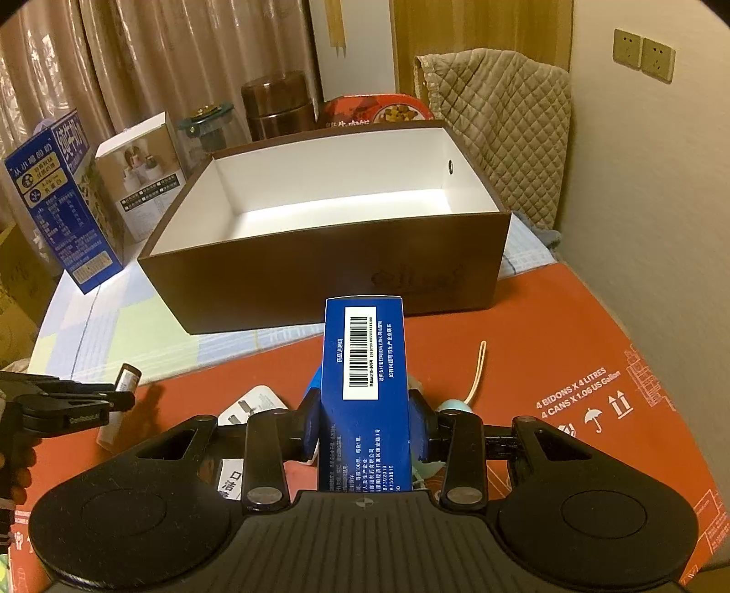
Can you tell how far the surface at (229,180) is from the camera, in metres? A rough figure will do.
approximately 0.46 m
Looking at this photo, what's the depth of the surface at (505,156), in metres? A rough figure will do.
approximately 0.67 m
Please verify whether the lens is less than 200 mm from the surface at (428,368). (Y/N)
N
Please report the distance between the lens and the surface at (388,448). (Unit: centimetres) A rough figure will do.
approximately 11 cm
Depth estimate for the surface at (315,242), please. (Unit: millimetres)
approximately 264 mm
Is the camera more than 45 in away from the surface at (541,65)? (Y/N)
N
